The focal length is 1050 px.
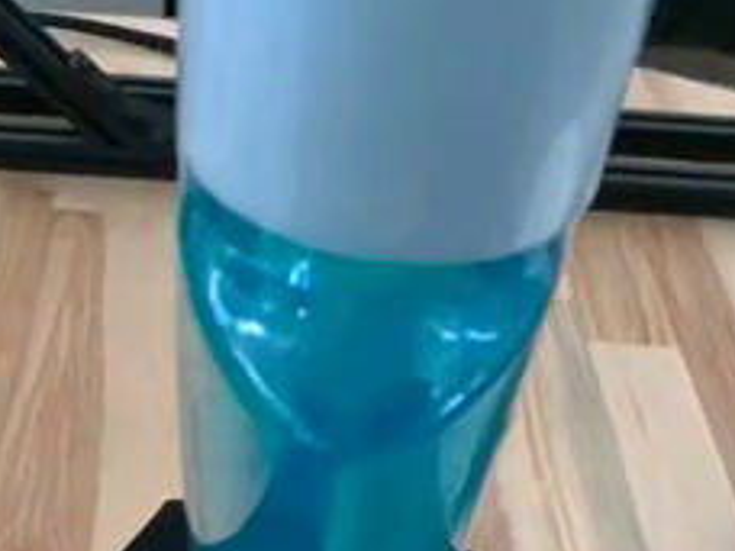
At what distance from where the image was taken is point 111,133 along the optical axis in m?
0.549

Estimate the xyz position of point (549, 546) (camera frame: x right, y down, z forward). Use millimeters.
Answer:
(70, 107, 422)

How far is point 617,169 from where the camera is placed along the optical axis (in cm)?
61.5

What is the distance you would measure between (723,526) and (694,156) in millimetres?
268

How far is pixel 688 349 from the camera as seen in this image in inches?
20.69

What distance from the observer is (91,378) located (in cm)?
44.7

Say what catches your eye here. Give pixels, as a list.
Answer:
- bottle (365, 397)

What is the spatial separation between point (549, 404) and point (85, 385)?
20.6 cm

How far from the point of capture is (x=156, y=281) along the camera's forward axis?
0.502m

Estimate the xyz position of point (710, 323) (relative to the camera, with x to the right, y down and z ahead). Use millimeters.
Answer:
(163, 25, 543)

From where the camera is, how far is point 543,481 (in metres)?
0.448

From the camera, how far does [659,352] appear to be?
52.0 centimetres

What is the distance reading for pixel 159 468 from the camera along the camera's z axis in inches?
16.40

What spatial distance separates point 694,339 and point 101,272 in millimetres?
287

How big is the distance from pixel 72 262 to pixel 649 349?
0.279m
